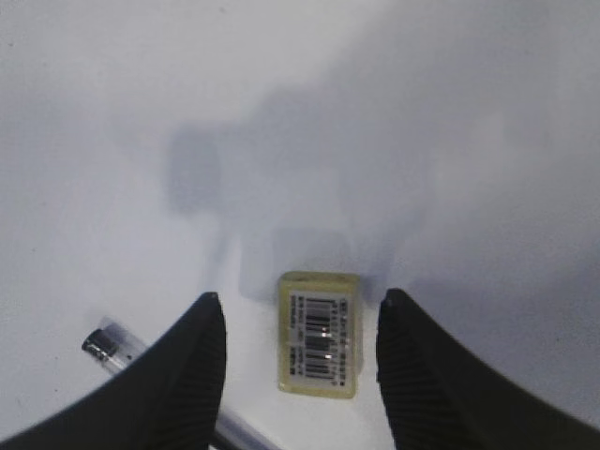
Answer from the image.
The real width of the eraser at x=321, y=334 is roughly 2.3 cm.
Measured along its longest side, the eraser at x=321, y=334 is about 3.3 cm.
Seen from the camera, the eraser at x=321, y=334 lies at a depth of 12.4 cm.
